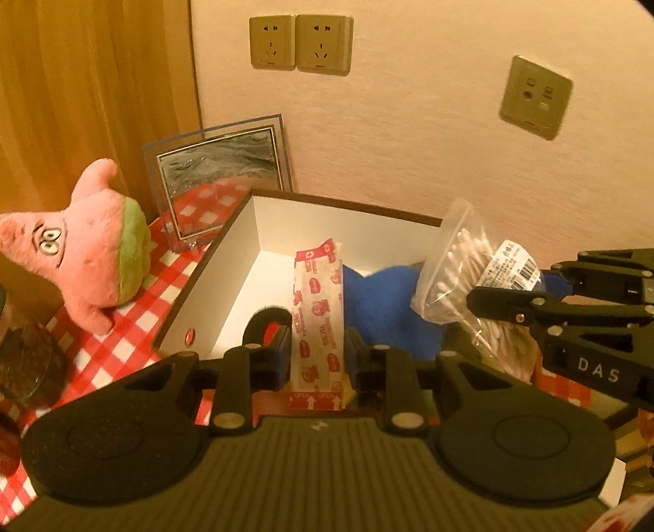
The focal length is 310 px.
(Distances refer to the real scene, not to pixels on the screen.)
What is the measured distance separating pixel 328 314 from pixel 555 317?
0.110 meters

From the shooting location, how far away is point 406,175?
43.4 centimetres

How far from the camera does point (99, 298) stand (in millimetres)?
322

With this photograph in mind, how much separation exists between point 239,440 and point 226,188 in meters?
0.439

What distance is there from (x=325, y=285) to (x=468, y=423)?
4.22 inches

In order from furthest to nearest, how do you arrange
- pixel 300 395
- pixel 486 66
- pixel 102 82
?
pixel 102 82 > pixel 486 66 > pixel 300 395

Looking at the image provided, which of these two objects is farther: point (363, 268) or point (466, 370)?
point (363, 268)

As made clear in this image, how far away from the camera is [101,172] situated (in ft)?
1.077

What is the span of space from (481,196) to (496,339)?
312mm

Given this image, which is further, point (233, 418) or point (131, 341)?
point (131, 341)

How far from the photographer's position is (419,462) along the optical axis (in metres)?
0.047

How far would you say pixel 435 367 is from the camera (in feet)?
0.303

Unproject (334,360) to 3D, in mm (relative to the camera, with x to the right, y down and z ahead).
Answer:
(7, 47, 137)

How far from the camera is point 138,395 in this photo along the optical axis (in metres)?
0.065

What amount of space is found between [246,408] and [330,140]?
45.0 centimetres

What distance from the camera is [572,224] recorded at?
1.083ft

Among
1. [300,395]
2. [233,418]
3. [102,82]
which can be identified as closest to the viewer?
[233,418]

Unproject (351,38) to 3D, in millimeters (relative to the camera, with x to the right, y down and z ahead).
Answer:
(44, -296, 328)

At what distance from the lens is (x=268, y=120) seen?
43.2 centimetres

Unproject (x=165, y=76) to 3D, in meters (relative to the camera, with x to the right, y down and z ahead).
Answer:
(-0.265, -0.317, 0.406)

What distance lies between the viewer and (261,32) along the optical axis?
364 mm

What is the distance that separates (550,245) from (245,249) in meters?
0.459

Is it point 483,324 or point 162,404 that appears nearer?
point 162,404
